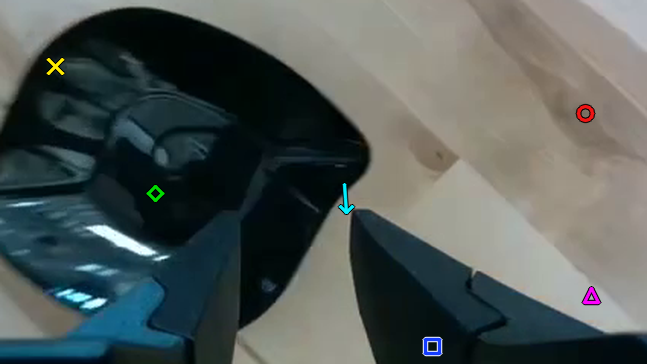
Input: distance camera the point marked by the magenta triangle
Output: 0.15 metres
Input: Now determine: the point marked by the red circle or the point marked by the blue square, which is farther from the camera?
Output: the point marked by the red circle
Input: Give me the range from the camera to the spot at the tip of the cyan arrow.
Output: 0.15 metres
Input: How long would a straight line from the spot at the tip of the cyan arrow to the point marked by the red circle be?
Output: 0.07 metres
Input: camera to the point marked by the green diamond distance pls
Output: 0.15 metres
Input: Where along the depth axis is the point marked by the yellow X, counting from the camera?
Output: 0.14 metres
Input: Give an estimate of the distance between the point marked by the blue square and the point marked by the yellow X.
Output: 0.13 metres
